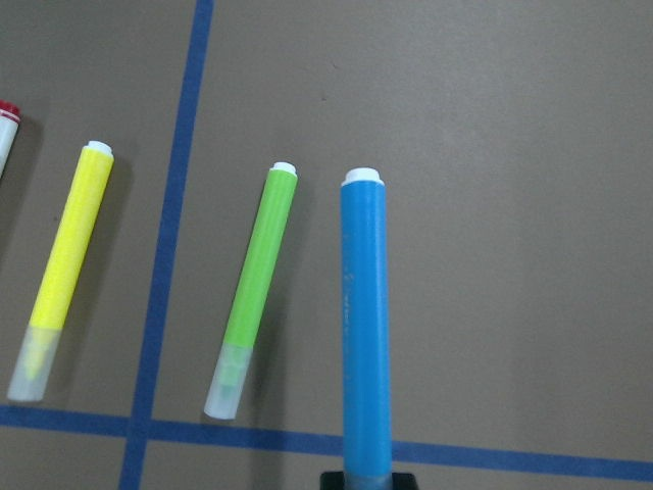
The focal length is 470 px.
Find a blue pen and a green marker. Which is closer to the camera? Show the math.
Blue pen: pixel (365, 362), depth ~ 14.7 cm
Green marker: pixel (222, 398), depth ~ 24.7 cm
Comparison: 14.7 < 24.7
Answer: blue pen
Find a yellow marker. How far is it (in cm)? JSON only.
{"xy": [94, 165], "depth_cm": 25.5}
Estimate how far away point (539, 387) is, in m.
0.263
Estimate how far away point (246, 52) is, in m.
0.284
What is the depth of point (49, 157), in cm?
26.6
